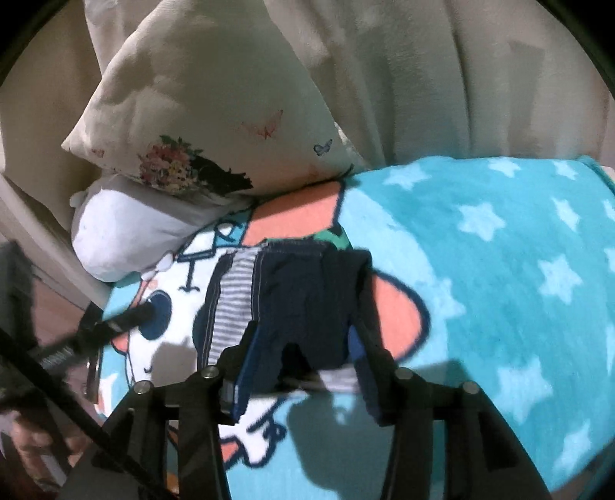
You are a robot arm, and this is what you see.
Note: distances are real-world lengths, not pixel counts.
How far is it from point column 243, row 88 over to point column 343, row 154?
16 cm
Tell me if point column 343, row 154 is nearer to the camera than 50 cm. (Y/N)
Y
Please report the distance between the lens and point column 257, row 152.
23 cm
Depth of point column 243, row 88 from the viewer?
16 cm
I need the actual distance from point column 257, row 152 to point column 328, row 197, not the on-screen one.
10 cm
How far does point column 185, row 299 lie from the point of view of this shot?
30 cm
